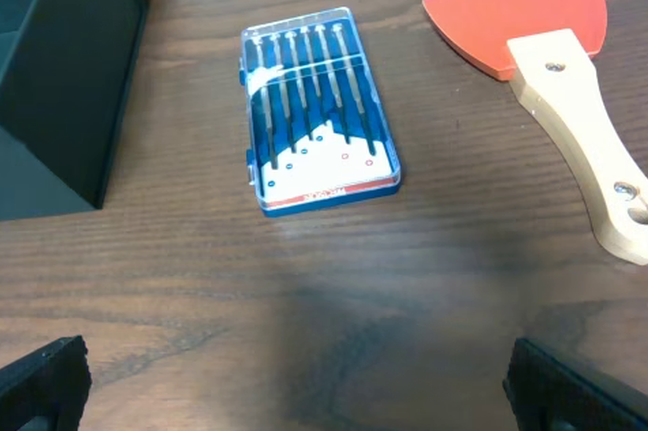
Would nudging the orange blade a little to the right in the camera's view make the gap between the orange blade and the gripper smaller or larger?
larger
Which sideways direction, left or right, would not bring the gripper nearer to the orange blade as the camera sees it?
left
